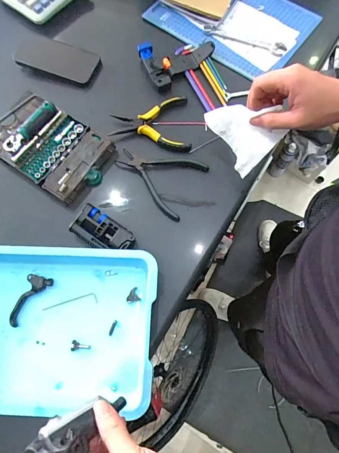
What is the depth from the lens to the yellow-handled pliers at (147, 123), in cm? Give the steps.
Edges: (110, 115), (191, 148)
Actual span parallel to the image plane ≈ 15.9 cm
Apparent span = √((191 − 110)² + (148 − 115)²) = 87 px
Focal length ≈ 290 px
Distance = focal length × actual span ÷ apparent span = 290 × 15.9 ÷ 87 = 53.0 cm
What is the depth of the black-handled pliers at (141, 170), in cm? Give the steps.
Edges: (116, 161), (208, 170)
Actual span parallel to the image plane ≈ 16.3 cm
Apparent span = √((208 − 116)² + (170 − 161)²) = 92 px
Distance = focal length × actual span ÷ apparent span = 290 × 16.3 ÷ 92 = 51.4 cm
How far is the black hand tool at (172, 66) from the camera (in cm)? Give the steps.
Edges: (137, 51), (214, 48)
Actual span parallel to the image plane ≈ 15.1 cm
Apparent span = √((214 − 137)² + (51 − 48)²) = 77 px
Distance = focal length × actual span ÷ apparent span = 290 × 15.1 ÷ 77 = 56.9 cm
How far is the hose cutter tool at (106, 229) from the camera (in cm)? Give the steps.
Edges: (80, 211), (132, 248)
Actual span parallel to the image plane ≈ 10.3 cm
Apparent span = √((132 − 80)² + (248 − 211)²) = 64 px
Distance = focal length × actual span ÷ apparent span = 290 × 10.3 ÷ 64 = 46.7 cm
